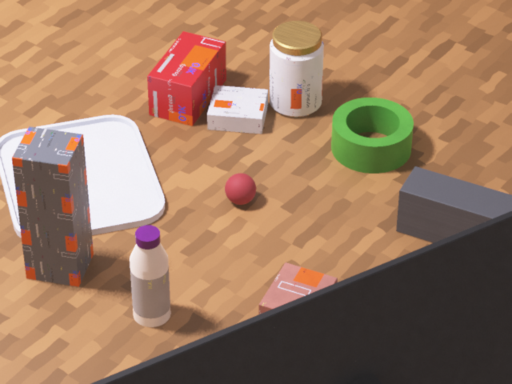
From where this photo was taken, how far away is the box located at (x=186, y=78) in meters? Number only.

2.24

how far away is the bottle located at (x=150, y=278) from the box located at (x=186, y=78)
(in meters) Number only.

0.43

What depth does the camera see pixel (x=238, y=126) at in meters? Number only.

2.25

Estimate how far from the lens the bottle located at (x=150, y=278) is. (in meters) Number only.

1.90

